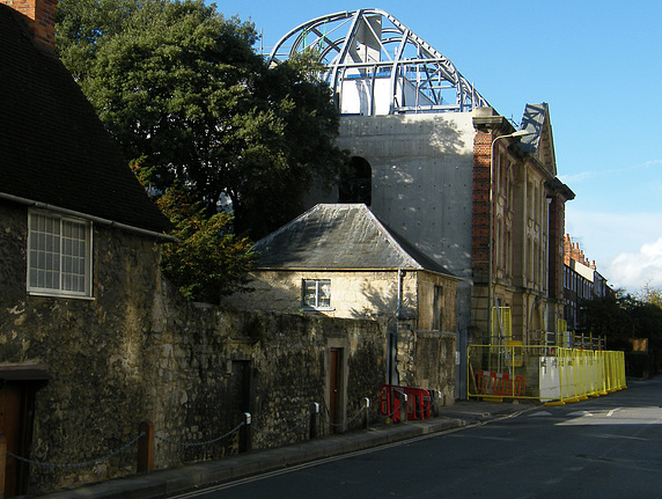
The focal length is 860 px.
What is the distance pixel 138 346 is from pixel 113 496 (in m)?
3.09

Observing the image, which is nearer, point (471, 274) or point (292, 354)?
point (292, 354)

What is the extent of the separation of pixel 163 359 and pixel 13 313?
3.31 metres

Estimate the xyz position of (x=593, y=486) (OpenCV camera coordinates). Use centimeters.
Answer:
(359, 325, 1191)

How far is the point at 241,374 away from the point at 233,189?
16578mm

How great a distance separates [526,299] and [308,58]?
1852cm

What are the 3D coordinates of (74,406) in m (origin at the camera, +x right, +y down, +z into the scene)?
(-3.75, 2.30, 12.58)

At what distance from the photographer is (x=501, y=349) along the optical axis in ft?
112

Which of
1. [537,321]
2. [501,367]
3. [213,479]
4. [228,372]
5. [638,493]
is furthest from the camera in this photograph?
[537,321]

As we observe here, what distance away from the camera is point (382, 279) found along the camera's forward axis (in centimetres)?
2773

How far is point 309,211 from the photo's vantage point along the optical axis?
3109 centimetres

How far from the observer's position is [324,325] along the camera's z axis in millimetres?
19306

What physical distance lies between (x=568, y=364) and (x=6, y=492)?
27.6 m

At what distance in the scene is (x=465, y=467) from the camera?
14.3m

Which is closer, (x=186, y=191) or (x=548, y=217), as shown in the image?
(x=186, y=191)

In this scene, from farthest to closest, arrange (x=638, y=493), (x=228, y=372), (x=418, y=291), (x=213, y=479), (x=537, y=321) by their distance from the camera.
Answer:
(x=537, y=321) > (x=418, y=291) > (x=228, y=372) > (x=213, y=479) > (x=638, y=493)

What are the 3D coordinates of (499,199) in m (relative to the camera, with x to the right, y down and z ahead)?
(7.96, -2.35, 41.01)

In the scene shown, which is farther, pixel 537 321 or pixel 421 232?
pixel 537 321

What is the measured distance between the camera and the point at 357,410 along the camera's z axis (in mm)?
20892

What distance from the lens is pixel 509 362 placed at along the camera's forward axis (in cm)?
3412

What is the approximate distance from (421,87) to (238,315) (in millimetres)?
29536

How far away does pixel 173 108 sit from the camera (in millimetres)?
29061

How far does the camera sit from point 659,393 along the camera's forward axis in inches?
1625
